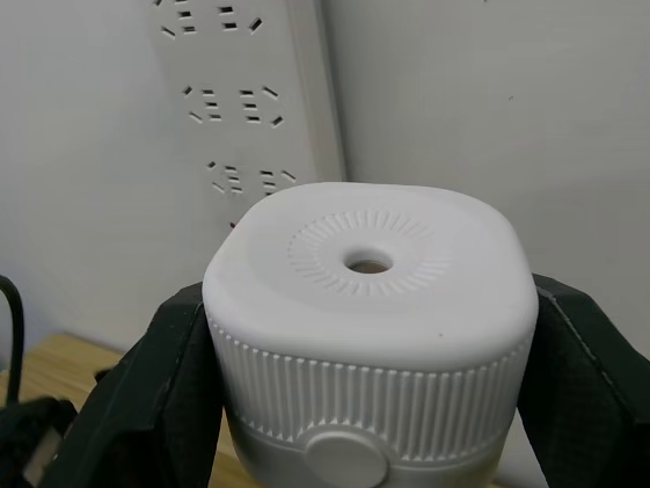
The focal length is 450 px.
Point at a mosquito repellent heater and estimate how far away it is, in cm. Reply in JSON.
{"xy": [371, 308], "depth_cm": 6.8}
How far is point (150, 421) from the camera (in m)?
0.058
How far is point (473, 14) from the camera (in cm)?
17.7
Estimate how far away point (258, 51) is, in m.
0.190
